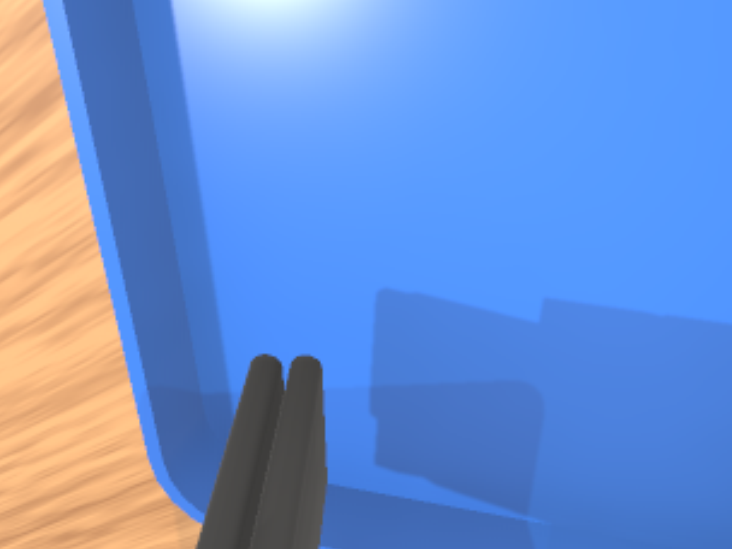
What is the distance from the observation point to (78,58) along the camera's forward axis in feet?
0.27

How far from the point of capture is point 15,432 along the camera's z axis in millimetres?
144

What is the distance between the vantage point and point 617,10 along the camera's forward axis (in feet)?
0.24

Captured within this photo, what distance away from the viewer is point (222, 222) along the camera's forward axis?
0.10 metres

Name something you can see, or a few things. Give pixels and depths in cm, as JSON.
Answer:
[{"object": "tray", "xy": [588, 114], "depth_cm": 8.0}]

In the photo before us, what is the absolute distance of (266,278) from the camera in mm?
105

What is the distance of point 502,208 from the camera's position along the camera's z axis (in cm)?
8.9

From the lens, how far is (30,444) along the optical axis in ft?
0.47

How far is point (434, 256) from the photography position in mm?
95
